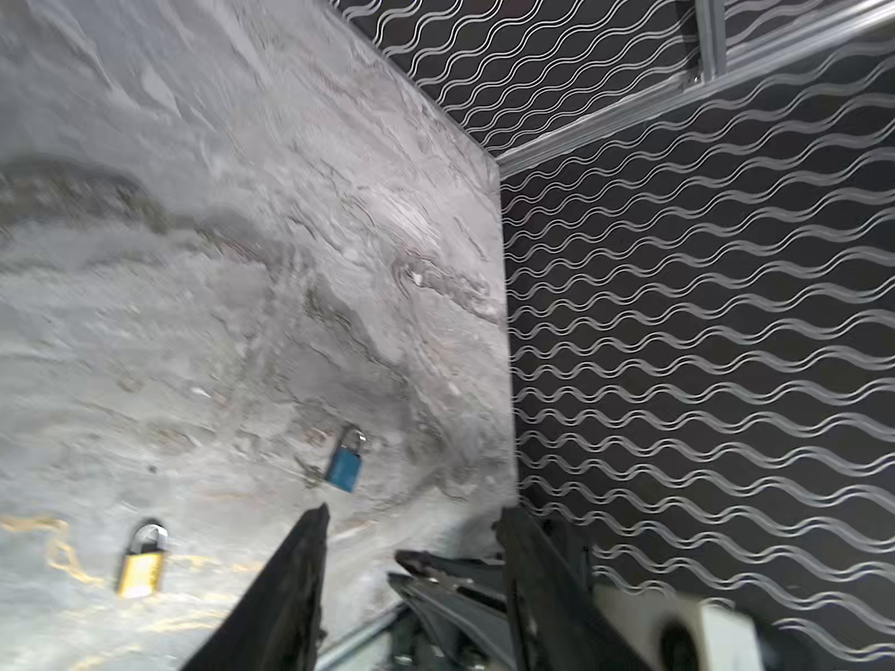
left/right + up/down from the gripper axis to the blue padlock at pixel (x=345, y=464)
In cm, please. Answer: 7.4cm to the left, 23.3cm down
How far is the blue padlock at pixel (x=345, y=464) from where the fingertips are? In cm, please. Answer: Roughly 34.1cm
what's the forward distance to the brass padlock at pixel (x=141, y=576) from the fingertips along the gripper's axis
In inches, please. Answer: Roughly 4.2in
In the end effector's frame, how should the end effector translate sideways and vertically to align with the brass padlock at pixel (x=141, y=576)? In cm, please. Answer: 19.9cm to the left, 19.6cm down
